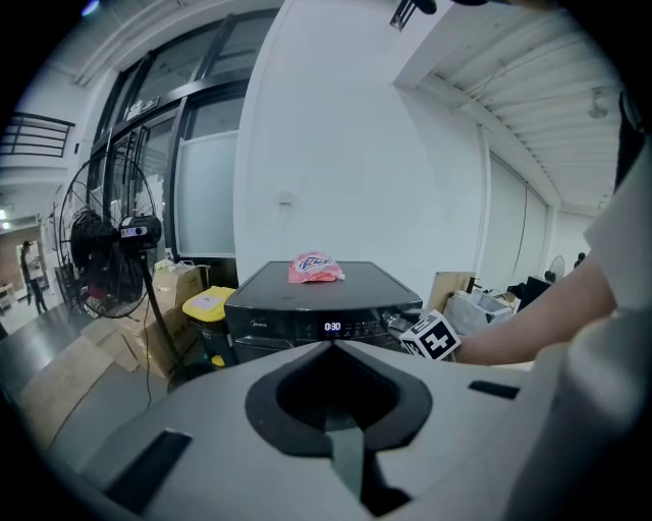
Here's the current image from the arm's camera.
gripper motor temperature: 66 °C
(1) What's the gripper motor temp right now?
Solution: 66 °C
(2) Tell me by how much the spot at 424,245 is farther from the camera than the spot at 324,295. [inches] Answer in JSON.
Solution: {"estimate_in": 27.4}
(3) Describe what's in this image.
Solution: A wrist or gripper camera view of a black Midea appliance with a pink packet on top, in a white-walled room with a black fan and cardboard boxes on the left and a person's arm on the right.
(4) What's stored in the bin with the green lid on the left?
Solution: The bin's lid is yellow, not green, and its contents can't be seen.
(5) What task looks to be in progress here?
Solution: Someone seems to be using a hand-held gripper around a washer-like appliance, possibly to record a manipulation demo, but the exact goal isn't clear.
